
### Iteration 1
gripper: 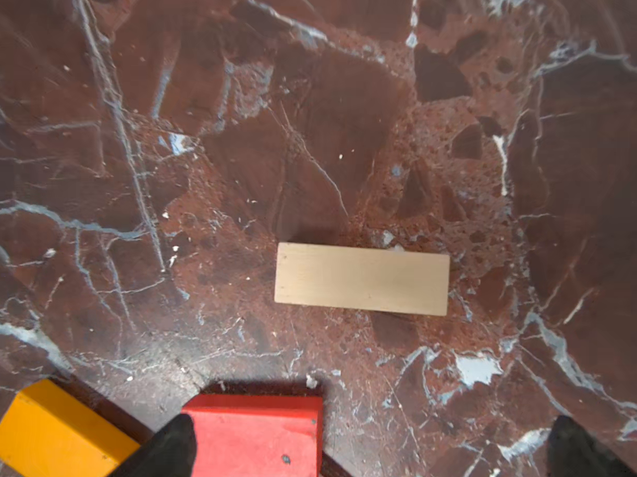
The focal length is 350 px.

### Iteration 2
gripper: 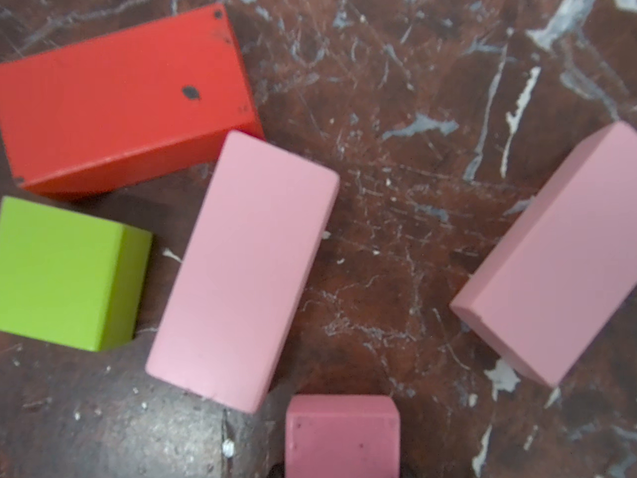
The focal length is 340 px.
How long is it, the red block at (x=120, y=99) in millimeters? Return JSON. {"estimate_mm": 60}
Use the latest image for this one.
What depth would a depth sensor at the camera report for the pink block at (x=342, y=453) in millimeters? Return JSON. {"estimate_mm": 84}
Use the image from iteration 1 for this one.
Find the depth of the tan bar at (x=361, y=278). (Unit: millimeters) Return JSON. {"estimate_mm": 154}
